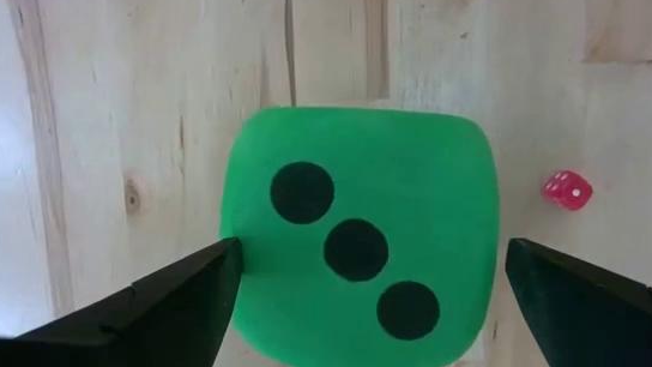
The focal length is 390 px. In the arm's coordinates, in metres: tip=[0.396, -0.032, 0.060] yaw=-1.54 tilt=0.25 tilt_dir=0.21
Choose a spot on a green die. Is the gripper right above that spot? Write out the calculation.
Green die: pixel (360, 206)
Spot straight below the gripper: (377, 252)
Gap right in the picture: about -0.005 m
Gap up in the picture: about 0.012 m
Picture right, in the arm's axes = (cos(yaw), sin(yaw)) = (cos(-1.54), sin(-1.54)) = (0.031, -1.000)
Picture up, in the arm's axes = (-sin(yaw), cos(yaw)) = (1.000, 0.031)
Move = gap right * picture right + gap up * picture up = -0.005 * (0.031, -1.000) + 0.012 * (1.000, 0.031) = (0.012, 0.005) m
New position = tip + move = (0.396, -0.032) + (0.012, 0.005) = (0.408, -0.027) m
Distance to move = sqrt(0.012^2 + 0.005^2) = 0.013 m
Lined up (within 0.02 m)? 0.013 < 0.02, so yes
